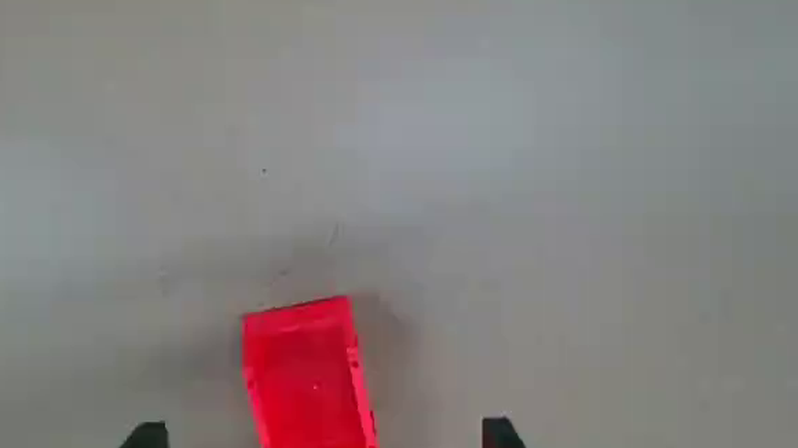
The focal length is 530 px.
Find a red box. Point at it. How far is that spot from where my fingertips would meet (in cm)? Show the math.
Where the fingertips would meet: at (330, 423), depth ≈ 15.6 cm
Red box: at (300, 355), depth ≈ 58.1 cm
Ahead = object depth − fingertip depth = 58.1 − 15.6 = 42.5 cm
Right of the fingertips ≈ -5.6 cm
Down from the fingertips ≈ 7.4 cm
Total distance = √(ahead² + right² + down²) = √(42.5² + (-5.6)² + 7.4²) = 43.5 cm
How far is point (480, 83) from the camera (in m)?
0.543
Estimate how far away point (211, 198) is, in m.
0.562
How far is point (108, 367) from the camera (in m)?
0.588
